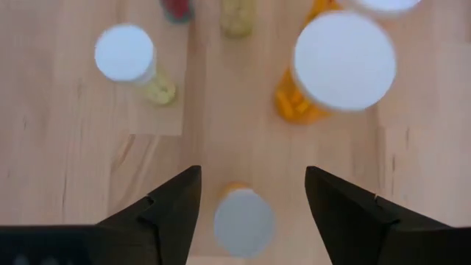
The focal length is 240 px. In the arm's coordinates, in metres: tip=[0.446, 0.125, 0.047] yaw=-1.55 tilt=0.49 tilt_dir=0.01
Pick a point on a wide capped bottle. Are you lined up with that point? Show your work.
Wide capped bottle: at (344, 59)
Going straight down, the gripper lands at: (248, 171)
Error right in the image ~ 0.038 m
Error up in the image ~ 0.050 m
Image right, in the arm's axes = (cos(yaw), sin(yaw)) = (cos(-1.55), sin(-1.55)) = (0.021, -1.000)
Image up, in the arm's axes = (-sin(yaw), cos(yaw)) = (1.000, 0.021)
Move = error right * image right + error up * image up = 0.038 * (0.021, -1.000) + 0.050 * (1.000, 0.021) = (0.051, -0.037) m
New position = tip + move = (0.446, 0.125) + (0.051, -0.037) = (0.497, 0.088) m
Length of the move = sqrt(0.051**2 + (-0.037)**2) = 0.063 m
Lined up (within 0.02 m)? 0.063 >= 0.02, so no
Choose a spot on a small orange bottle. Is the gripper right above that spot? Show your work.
Small orange bottle: at (244, 222)
Going straight down, the gripper lands at: (248, 171)
Error right in the image ~ -0.005 m
Error up in the image ~ -0.021 m
Image right, in the arm's axes = (cos(yaw), sin(yaw)) = (cos(-1.55), sin(-1.55)) = (0.021, -1.000)
Image up, in the arm's axes = (-sin(yaw), cos(yaw)) = (1.000, 0.021)
Move = error right * image right + error up * image up = -0.005 * (0.021, -1.000) + (-0.021) * (1.000, 0.021) = (-0.021, 0.005) m
New position = tip + move = (0.446, 0.125) + (-0.021, 0.005) = (0.425, 0.130) m
Length of the move = sqrt((-0.021)**2 + 0.005**2) = 0.022 m
Lined up (within 0.02 m)? 0.022 >= 0.02, so no
